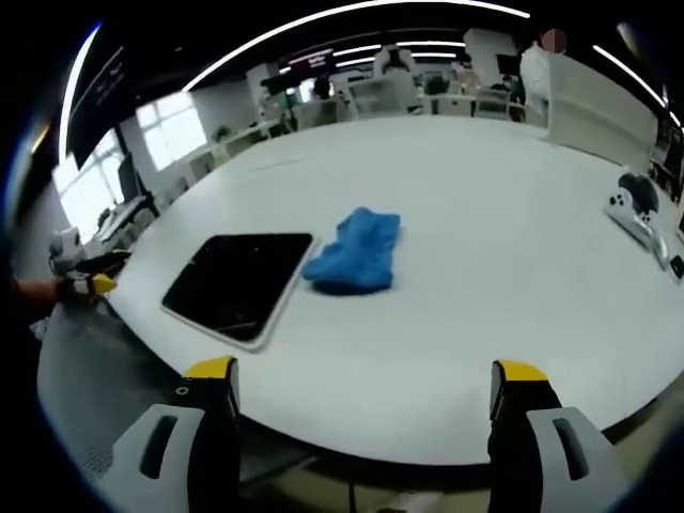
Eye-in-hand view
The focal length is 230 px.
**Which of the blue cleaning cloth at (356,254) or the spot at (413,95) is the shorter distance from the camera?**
The blue cleaning cloth at (356,254)

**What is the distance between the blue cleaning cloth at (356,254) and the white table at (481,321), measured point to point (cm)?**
12.6 cm

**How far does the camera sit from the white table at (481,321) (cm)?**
15.9 cm

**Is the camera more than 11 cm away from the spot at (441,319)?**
Yep

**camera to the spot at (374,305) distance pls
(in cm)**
19.4 cm

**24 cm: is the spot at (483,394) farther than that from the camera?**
Nope

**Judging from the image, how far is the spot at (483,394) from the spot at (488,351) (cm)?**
3.5 cm

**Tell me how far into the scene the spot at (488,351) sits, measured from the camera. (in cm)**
13.9 cm

